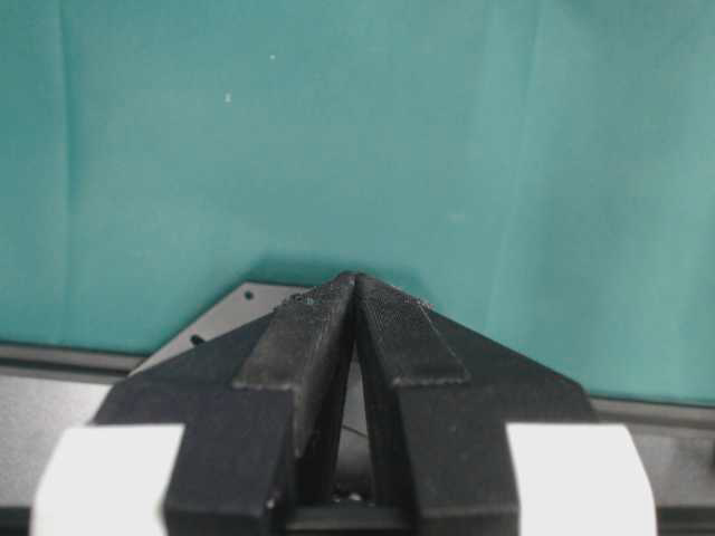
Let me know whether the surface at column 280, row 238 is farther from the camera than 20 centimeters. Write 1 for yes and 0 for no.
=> 1
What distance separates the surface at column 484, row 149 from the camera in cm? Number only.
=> 37.9
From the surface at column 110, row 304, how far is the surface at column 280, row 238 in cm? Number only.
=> 10.4
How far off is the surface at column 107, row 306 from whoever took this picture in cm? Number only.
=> 39.9
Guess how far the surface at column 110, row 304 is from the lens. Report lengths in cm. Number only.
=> 39.8
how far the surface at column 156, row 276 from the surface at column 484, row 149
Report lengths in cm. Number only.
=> 19.2
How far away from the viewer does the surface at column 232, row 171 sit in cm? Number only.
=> 38.0
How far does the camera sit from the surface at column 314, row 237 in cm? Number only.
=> 39.1
